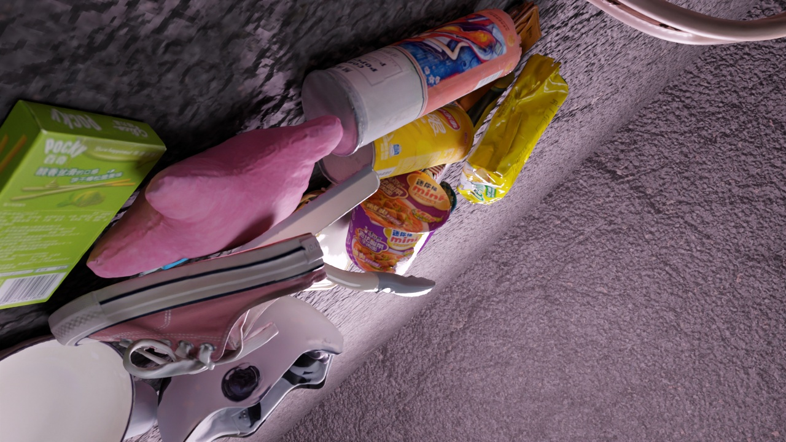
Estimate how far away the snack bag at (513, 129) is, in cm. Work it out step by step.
Opposite edges: (558, 62), (471, 203)
Real span across the view ≈ 21.7 cm
Span in the image = √((558 - 471)² + (203 - 62)²) = 166 px
Focal length ≈ 560 px
Distance from the camera = focal length · real span / span in the image = 560 · 21.7 / 166 = 73.2 cm
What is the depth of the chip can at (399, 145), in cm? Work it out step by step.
Opposite edges: (332, 183), (472, 124)
Real span across the view ≈ 16.3 cm
Span in the image = √((472 - 332)² + (183 - 124)²) = 152 px
Distance from the camera = focal length · real span / span in the image = 560 · 16.3 / 152 = 60.1 cm
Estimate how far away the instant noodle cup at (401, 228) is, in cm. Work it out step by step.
Opposite edges: (431, 176), (358, 267)
Real span across the view ≈ 13.3 cm
Span in the image = √((431 - 358)² + (267 - 176)²) = 117 px
Distance from the camera = focal length · real span / span in the image = 560 · 13.3 / 117 = 63.7 cm
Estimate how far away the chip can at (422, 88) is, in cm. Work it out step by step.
Opposite edges: (306, 119), (508, 15)
Real span across the view ≈ 20.2 cm
Span in the image = √((508 - 306)² + (119 - 15)²) = 227 px
Distance from the camera = focal length · real span / span in the image = 560 · 20.2 / 227 = 49.8 cm
